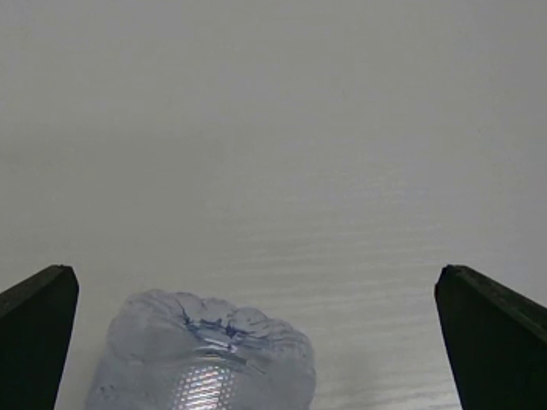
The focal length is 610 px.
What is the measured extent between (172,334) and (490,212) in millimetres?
136

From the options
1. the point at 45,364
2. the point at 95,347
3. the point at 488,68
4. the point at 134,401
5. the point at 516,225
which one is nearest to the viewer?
the point at 45,364

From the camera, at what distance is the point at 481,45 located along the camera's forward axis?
0.269m

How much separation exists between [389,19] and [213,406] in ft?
0.631

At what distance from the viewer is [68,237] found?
0.227 m

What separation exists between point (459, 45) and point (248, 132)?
10.3cm

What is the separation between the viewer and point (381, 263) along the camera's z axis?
0.226 metres

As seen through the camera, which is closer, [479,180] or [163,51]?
[479,180]

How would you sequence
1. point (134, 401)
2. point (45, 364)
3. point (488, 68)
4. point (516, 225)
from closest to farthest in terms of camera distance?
point (45, 364) < point (134, 401) < point (516, 225) < point (488, 68)

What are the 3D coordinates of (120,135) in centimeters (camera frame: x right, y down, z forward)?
(-6.2, -2.8, 24.6)

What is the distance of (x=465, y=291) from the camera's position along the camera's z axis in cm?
13.3

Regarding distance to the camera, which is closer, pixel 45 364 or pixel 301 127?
pixel 45 364

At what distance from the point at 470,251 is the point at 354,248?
0.143 ft

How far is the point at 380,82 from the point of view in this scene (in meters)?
0.259

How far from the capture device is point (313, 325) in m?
0.215

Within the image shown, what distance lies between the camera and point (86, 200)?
234 mm

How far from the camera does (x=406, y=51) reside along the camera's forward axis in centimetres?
26.7

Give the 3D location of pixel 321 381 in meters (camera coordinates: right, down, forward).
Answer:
(0.016, 0.060, 0.208)

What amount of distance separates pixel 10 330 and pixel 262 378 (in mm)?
75

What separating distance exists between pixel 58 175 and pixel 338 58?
12.7 cm

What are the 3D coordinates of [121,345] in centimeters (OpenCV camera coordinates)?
(-4.0, 3.8, 16.3)

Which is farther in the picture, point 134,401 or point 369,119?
point 369,119

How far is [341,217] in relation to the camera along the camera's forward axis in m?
0.233
